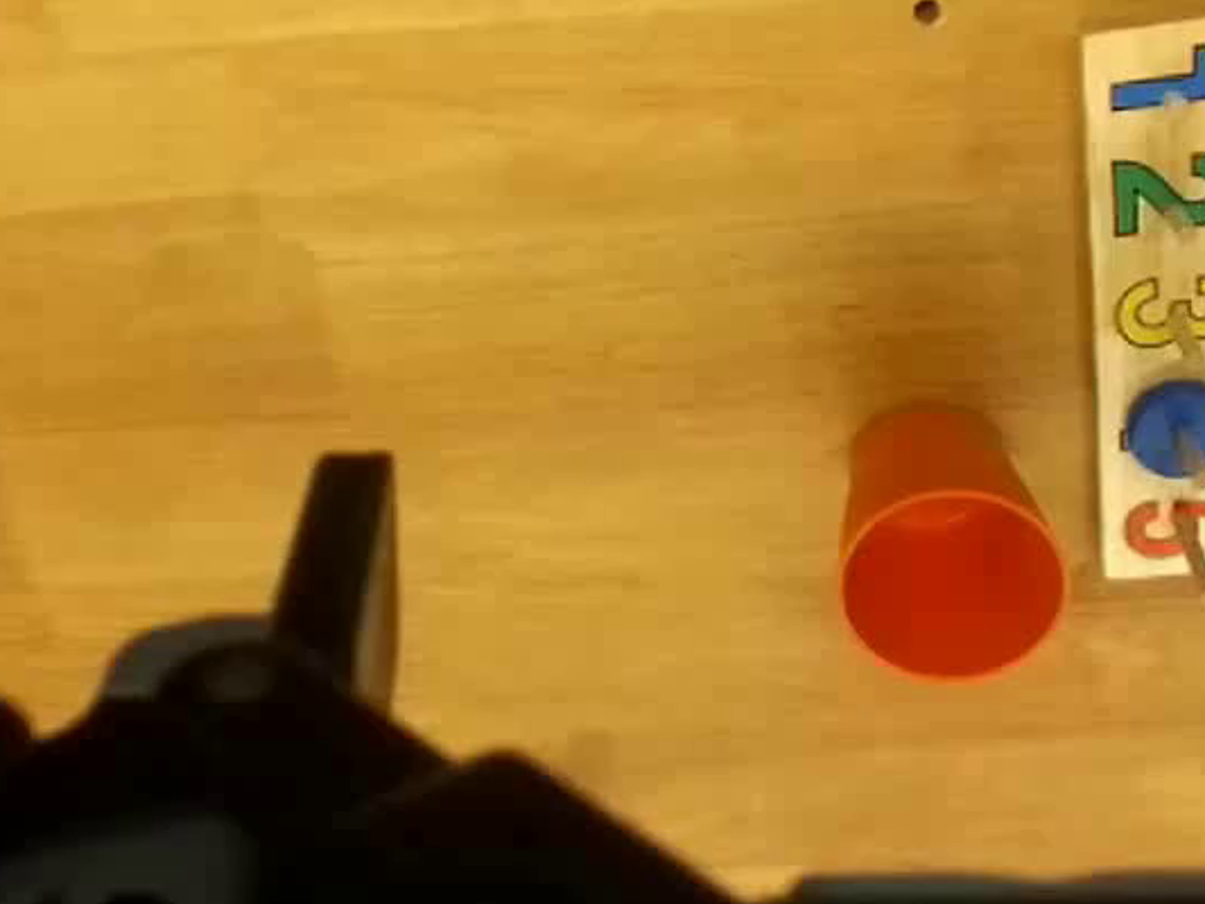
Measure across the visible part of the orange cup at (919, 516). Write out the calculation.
Real size ≈ 9.7 cm
Edge pixels: (872, 421), (995, 668)
Apparent size = √((995 - 872)² + (668 - 421)²) = 276 px
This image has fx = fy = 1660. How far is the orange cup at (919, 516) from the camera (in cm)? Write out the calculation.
Depth = focal length · real size / apparent size = 1660 · 9.7 / 276 = 58.3 cm
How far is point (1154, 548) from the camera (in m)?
0.622
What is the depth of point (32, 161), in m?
0.618
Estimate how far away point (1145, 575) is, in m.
0.627
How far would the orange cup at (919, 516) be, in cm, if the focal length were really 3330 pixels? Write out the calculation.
Depth = focal length · real size / apparent size = 3330 · 9.7 / 276 = 117.0 cm
